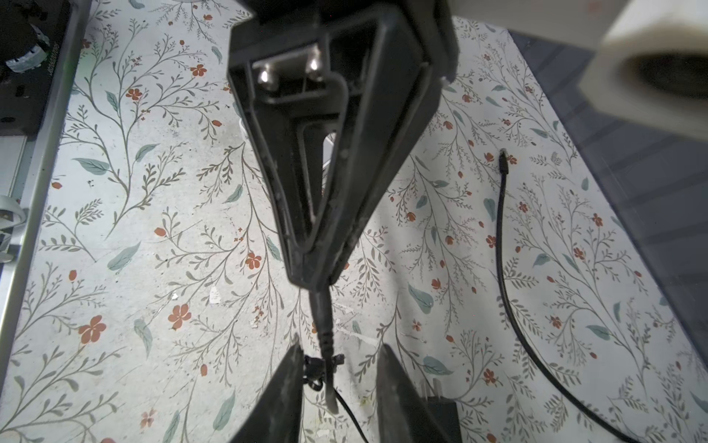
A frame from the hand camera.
[request] Does point (573, 129) appear closer to the camera than the plug at (323, 318) in this picture?
[reply] No
[request] Of point (170, 231) and point (634, 191), which one is farther from the camera?
[reply] Point (634, 191)
[request] How much extra depth does point (430, 206) have over point (231, 341) in m?
[reply] 0.095 meters
[request] As seen in the photo, which lies farther from the camera: point (569, 193) or point (117, 262)?
[reply] Point (569, 193)
[request] How far does the plug at (323, 318) sit from point (430, 206) in m?
[reply] 0.256 meters
